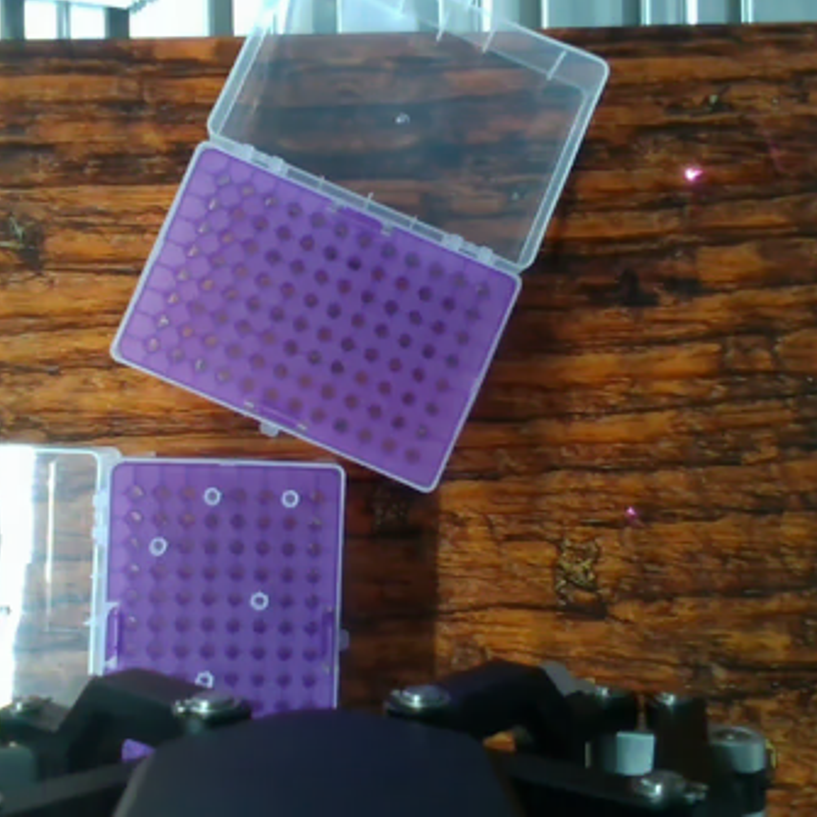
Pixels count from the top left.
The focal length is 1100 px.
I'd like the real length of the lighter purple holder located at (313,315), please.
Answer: About 12.1 cm, I think.
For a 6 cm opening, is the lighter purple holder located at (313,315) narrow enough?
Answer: nope
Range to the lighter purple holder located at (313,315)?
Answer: Roughly 37.9 cm from the viewpoint.
